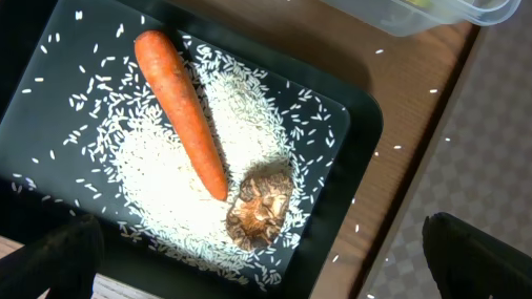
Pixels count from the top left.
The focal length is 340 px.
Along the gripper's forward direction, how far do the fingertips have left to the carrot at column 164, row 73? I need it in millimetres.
156 millimetres
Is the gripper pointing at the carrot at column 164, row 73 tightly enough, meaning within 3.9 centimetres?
nope
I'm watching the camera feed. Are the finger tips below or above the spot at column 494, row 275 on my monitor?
above
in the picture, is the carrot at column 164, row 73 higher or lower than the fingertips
higher
